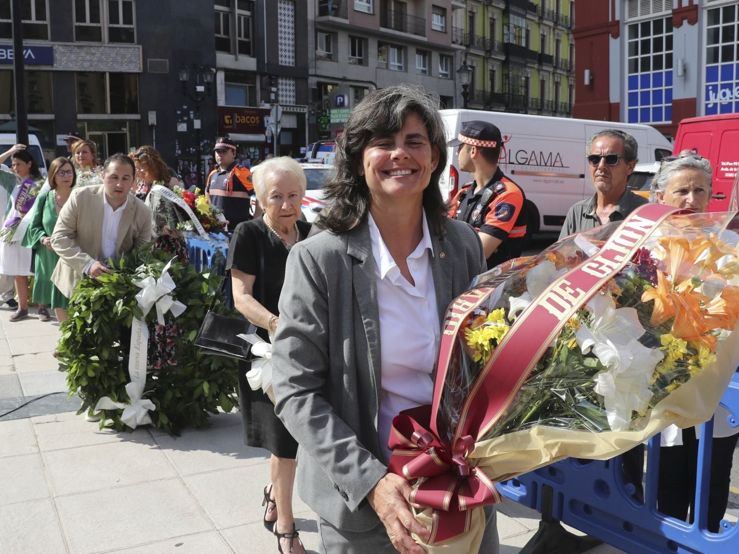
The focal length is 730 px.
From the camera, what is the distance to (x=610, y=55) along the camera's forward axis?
26.0 m

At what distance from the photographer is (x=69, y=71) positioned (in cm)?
2858

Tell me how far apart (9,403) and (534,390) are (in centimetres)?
472

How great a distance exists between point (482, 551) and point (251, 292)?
1.79m

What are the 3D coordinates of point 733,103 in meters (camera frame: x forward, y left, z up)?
(23.32, -11.55, 5.53)

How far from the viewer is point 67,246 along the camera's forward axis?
5.10 m

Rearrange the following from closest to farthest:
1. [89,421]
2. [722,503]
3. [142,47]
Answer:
[722,503] → [89,421] → [142,47]

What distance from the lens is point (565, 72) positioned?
58994 millimetres

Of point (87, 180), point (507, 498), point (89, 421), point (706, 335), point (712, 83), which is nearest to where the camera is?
point (706, 335)

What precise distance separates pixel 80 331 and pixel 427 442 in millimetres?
3585

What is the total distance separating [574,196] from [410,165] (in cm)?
1418

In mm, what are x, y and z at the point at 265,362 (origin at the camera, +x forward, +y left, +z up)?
(2821, 403, -330)

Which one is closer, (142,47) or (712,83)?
(712,83)

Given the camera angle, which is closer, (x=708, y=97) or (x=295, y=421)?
(x=295, y=421)

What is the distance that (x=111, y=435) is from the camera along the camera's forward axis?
4.70m

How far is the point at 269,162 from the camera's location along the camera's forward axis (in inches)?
138

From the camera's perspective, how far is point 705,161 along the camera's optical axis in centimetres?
342

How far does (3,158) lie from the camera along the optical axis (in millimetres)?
8730

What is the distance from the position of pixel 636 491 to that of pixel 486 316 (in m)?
2.05

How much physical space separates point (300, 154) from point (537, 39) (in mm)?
30564

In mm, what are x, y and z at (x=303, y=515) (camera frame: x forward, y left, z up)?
(3717, 334, -1198)

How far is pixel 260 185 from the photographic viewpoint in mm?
3438

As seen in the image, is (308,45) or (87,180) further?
(308,45)
